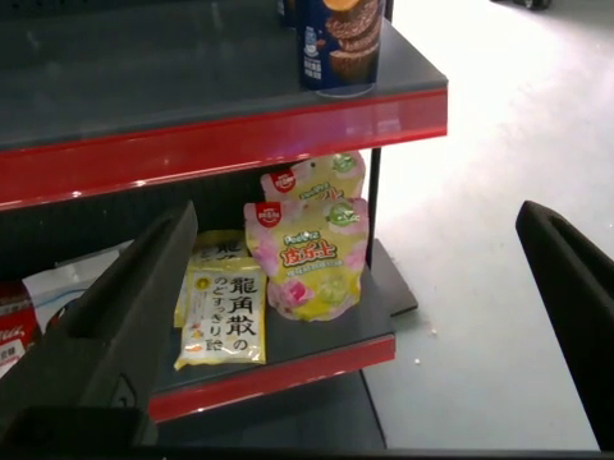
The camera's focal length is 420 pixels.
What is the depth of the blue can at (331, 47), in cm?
32.0
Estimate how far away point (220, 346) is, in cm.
62.4
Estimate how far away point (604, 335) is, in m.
0.09
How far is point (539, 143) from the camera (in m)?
1.84
